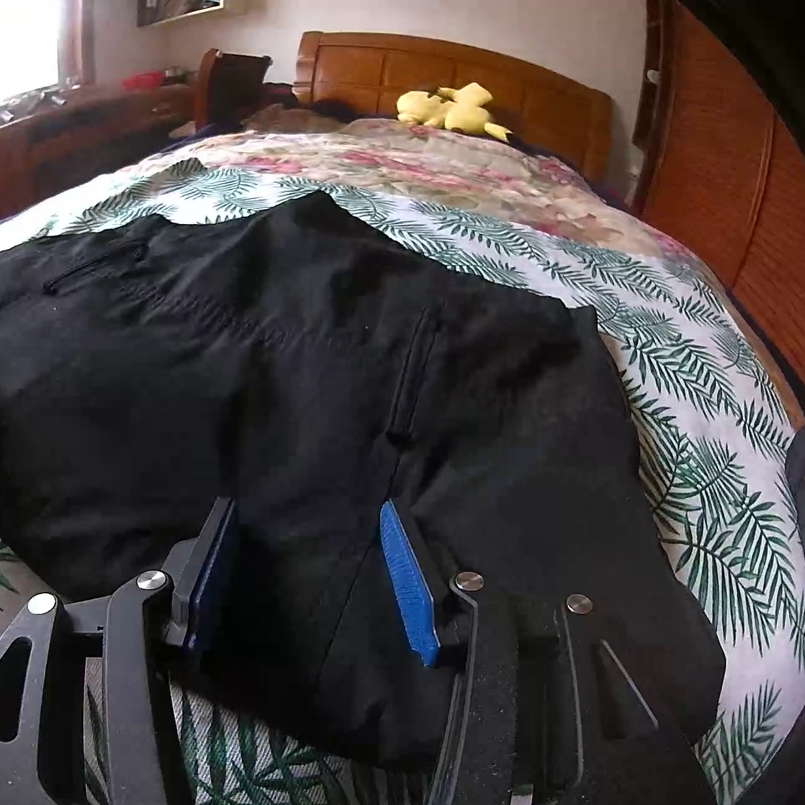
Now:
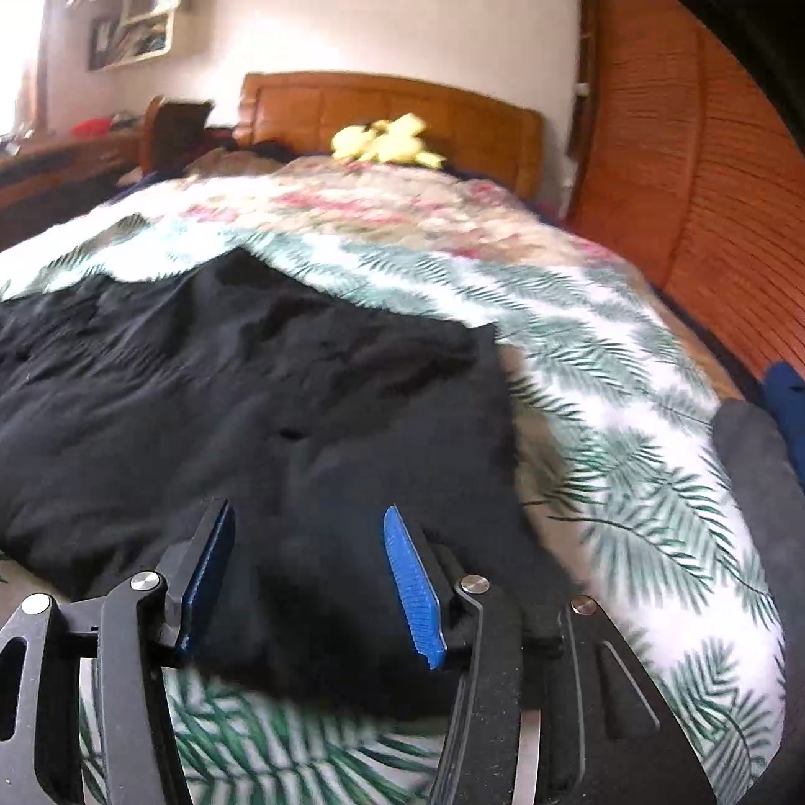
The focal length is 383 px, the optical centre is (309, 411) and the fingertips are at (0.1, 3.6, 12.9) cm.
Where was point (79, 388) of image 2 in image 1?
[125, 341]
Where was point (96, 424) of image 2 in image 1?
[144, 389]
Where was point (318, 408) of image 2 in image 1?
[431, 391]
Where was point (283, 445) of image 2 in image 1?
[392, 436]
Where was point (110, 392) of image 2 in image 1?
[165, 350]
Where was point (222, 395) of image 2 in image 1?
[311, 366]
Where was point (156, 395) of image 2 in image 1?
[226, 358]
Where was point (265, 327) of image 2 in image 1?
[351, 282]
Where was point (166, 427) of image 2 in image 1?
[240, 402]
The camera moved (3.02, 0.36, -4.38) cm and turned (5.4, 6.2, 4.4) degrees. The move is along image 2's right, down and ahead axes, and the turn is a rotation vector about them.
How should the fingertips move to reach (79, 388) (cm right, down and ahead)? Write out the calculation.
In image 1: (125, 341)
Lens distortion: too large to triangulate
Estimated depth: about 20.1 cm
Right of the camera: about -13.9 cm
Down from the camera: about -1.4 cm
Offset = (right, down, depth) - fingertips = (-13.9, -1.4, 20.1) - (0.1, 3.6, 12.9) = (-14.0, -5.0, 7.2) cm
Between the fingers? no
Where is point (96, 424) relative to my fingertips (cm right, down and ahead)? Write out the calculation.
In image 1: (144, 389)
Lens distortion: too large to triangulate
Estimated depth: about 17.9 cm
Right of the camera: about -11.2 cm
Down from the camera: about 0.7 cm
Offset = (right, down, depth) - fingertips = (-11.2, 0.7, 17.9) - (0.1, 3.6, 12.9) = (-11.3, -2.9, 5.0) cm
Between the fingers? no
